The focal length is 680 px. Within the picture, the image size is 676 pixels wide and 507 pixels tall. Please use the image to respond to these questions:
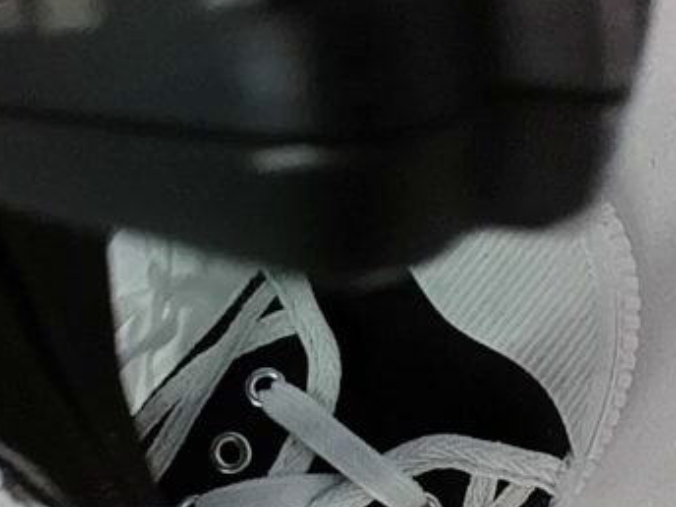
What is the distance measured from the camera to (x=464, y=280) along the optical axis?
0.473 ft

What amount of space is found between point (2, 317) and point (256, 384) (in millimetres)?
63

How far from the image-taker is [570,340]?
13.8cm

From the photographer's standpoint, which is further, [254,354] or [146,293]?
[146,293]

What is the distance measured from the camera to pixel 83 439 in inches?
3.94

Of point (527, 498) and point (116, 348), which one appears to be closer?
point (116, 348)

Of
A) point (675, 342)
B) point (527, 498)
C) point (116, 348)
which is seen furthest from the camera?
point (675, 342)

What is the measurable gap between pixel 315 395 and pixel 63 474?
0.180 ft

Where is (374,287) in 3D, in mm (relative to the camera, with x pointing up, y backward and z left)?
(-7, -144, -8)

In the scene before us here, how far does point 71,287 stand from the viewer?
0.10 m

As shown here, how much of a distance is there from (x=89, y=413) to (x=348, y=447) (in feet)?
0.18

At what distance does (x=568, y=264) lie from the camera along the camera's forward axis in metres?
0.14

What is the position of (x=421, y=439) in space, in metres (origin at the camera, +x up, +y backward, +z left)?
(-0.038, -0.135, -0.017)

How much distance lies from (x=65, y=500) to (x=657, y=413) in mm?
146

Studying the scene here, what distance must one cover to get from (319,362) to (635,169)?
0.11 metres

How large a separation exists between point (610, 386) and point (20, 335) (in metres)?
0.12

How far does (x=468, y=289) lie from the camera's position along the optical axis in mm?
144

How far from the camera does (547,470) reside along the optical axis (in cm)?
13.3

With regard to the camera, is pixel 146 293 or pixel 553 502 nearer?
pixel 553 502

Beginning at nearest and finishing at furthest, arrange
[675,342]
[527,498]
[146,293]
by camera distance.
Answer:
[527,498]
[675,342]
[146,293]

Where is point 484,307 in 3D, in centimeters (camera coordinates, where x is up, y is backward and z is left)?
(-1.2, -14.2, -3.1)

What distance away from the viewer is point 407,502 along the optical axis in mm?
130

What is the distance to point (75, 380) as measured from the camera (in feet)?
0.32
